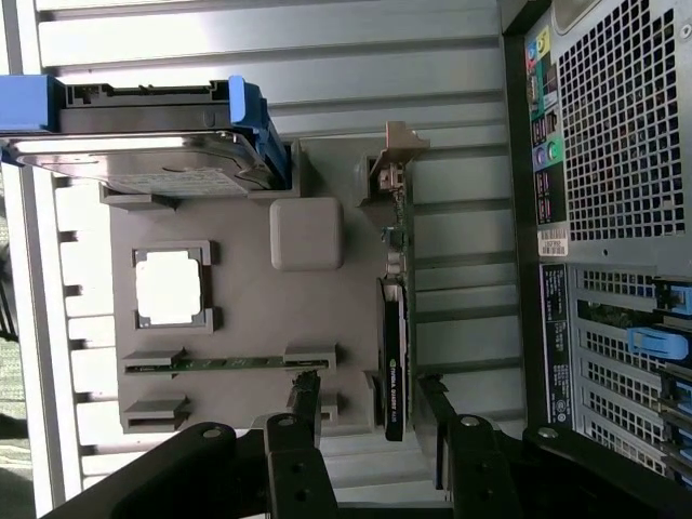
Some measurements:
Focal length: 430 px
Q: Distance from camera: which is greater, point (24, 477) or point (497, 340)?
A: That's point (24, 477).
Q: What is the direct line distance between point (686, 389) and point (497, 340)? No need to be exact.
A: Roughly 6 inches in a straight line.
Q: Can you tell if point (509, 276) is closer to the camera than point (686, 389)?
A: no
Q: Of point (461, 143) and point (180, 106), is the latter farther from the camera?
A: no
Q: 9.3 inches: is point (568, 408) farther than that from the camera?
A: yes
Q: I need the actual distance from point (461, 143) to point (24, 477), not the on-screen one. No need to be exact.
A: Estimated: 58 inches.
